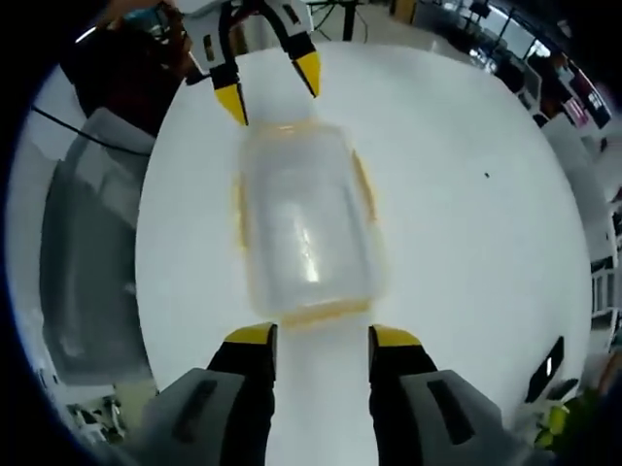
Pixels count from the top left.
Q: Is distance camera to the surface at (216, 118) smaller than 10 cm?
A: Nope.
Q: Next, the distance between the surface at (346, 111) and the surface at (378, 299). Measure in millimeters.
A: The distance separating the surface at (346, 111) and the surface at (378, 299) is roughly 276 mm.
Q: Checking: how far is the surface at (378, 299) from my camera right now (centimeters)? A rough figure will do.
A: The distance from the camera to the surface at (378, 299) is 21 cm.
